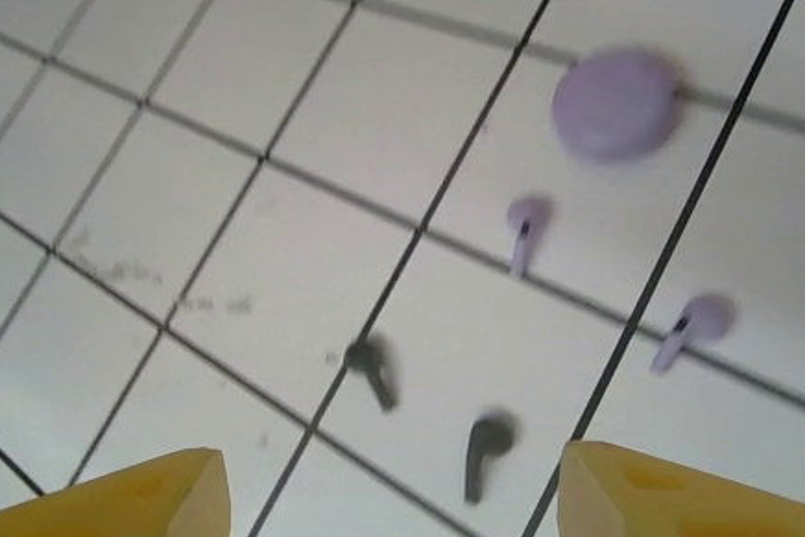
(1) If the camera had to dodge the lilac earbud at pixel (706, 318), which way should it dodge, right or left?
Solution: Left
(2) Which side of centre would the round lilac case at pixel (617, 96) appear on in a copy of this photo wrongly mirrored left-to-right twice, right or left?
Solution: Right
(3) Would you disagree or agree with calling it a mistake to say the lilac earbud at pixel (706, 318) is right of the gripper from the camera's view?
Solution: Disagree
